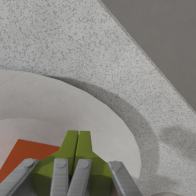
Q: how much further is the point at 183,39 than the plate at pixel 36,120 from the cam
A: Approximately 57.9 centimeters.
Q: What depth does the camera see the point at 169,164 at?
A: Approximately 18.6 centimeters.
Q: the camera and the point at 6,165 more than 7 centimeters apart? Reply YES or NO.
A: YES.
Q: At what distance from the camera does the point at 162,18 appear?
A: Approximately 68.0 centimeters.
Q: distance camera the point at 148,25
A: Approximately 69.1 centimeters.
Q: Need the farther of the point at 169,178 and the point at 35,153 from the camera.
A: The point at 169,178.
